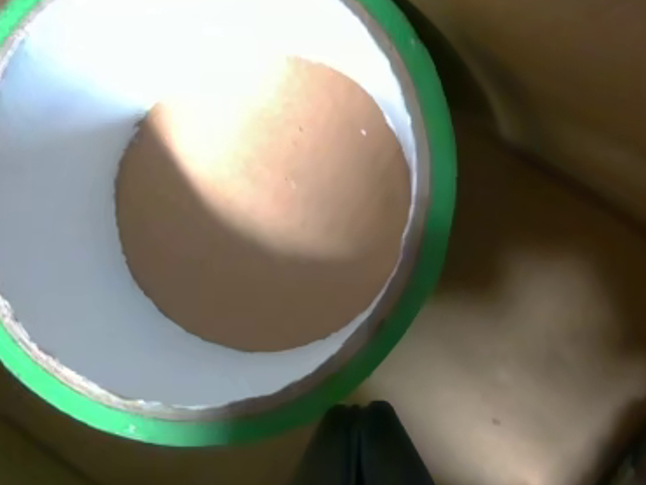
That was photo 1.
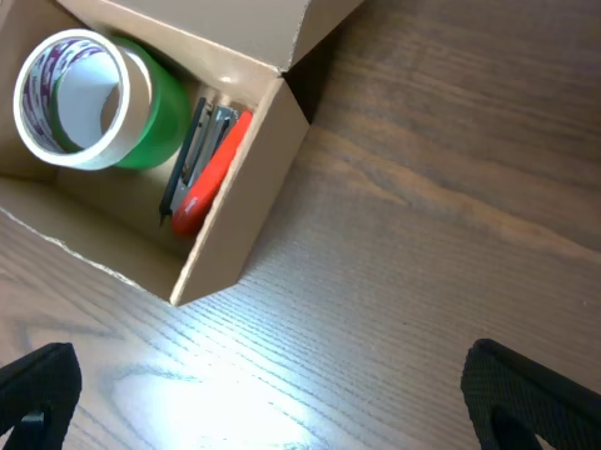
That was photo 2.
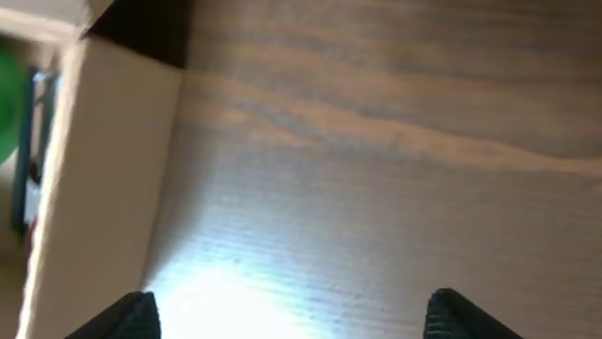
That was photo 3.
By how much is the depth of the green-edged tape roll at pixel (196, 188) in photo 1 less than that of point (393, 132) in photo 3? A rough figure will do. 10 cm
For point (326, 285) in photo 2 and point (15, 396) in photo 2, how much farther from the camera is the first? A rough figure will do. 23 cm
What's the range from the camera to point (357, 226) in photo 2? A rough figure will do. 29 cm
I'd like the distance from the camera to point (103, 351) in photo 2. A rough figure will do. 32 cm
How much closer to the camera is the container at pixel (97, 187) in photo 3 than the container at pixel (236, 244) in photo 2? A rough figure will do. 7 cm
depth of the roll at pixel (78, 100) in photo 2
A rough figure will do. 29 cm
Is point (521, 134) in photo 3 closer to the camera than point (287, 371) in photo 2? yes
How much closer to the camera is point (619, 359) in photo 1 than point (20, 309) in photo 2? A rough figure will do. 21 cm
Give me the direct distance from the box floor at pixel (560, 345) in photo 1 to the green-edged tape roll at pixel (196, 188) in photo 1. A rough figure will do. 10 cm
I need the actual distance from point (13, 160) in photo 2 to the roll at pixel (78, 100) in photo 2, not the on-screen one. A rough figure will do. 7 cm
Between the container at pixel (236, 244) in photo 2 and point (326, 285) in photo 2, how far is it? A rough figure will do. 8 cm
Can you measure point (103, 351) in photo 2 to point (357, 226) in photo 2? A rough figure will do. 23 cm
